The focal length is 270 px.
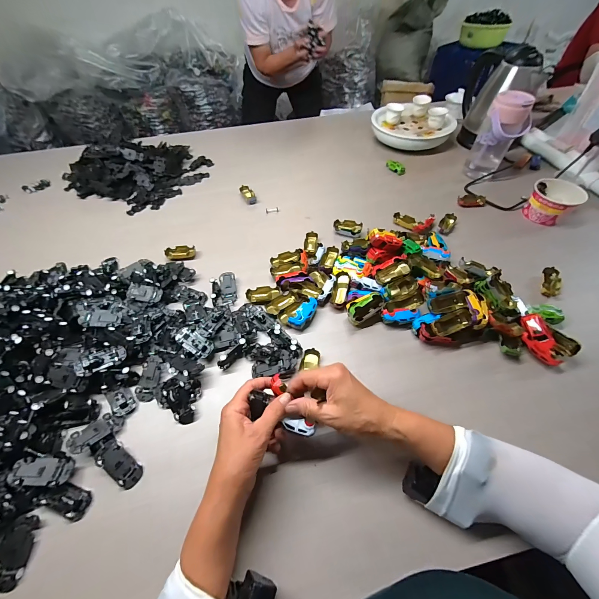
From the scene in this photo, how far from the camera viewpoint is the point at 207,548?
0.260 m

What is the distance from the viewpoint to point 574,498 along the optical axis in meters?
0.261

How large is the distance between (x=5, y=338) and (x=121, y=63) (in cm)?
219.1

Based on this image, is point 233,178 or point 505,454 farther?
point 233,178

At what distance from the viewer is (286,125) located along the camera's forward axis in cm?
100.5

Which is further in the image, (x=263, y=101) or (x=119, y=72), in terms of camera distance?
(x=119, y=72)

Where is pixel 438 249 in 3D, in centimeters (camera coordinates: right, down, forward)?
(28.4, -10.1, 55.2)

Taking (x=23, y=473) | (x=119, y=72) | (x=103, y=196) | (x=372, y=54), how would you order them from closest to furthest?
1. (x=23, y=473)
2. (x=103, y=196)
3. (x=119, y=72)
4. (x=372, y=54)

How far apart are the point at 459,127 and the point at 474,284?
65.0cm

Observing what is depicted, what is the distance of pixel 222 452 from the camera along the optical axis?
0.299 meters

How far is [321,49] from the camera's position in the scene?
1.038 metres

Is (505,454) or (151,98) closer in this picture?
(505,454)

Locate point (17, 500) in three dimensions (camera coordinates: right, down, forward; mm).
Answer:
(-350, 249, 335)

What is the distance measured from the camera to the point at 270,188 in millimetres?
733

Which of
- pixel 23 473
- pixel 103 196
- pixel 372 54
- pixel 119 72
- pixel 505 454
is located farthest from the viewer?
pixel 372 54

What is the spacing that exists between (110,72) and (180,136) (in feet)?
4.809

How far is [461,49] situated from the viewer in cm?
175.6

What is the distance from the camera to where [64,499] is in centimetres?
33.7

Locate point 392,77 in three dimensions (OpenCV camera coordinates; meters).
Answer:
(0.648, -1.553, 1.888)

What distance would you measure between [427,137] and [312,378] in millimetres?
841

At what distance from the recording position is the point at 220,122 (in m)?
1.976

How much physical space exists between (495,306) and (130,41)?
8.461 feet

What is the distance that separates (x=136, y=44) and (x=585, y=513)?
9.037 feet
